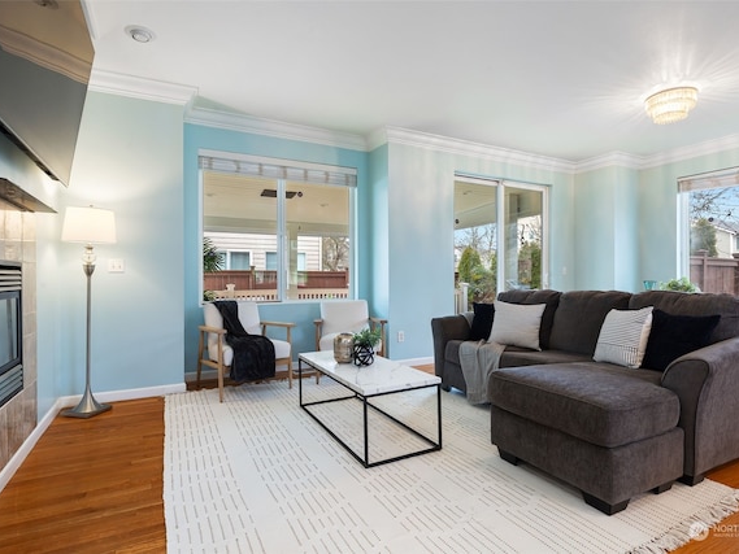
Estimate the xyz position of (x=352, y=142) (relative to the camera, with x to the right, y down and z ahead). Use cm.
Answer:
(-20, -156, 484)

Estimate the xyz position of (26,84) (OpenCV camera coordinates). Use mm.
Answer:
(-1461, -819, 1791)

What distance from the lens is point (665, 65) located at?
3.16 m

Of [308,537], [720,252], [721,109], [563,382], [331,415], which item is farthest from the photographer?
[720,252]

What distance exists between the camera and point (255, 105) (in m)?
3.94

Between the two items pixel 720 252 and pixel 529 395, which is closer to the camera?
pixel 529 395

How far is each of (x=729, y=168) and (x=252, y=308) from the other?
18.5 ft

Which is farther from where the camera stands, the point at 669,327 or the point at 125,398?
the point at 125,398

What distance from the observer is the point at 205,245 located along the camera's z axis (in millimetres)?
4233

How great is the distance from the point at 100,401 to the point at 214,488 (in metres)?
1.92

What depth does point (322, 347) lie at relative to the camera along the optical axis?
13.1 ft

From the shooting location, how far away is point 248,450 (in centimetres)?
245

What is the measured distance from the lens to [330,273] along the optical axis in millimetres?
4864

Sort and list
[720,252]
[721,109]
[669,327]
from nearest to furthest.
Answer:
[669,327] < [721,109] < [720,252]

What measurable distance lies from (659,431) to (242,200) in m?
3.99

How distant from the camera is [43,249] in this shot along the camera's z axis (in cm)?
289

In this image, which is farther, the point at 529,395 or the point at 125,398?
the point at 125,398

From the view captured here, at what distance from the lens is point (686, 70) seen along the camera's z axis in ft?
10.6

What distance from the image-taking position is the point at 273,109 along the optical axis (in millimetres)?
4029

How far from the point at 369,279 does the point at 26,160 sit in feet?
10.9

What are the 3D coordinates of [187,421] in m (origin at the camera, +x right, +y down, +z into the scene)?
(-1.27, 1.01, 2.94)

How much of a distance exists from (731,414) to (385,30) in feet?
9.60

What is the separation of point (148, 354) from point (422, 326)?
2.79 metres
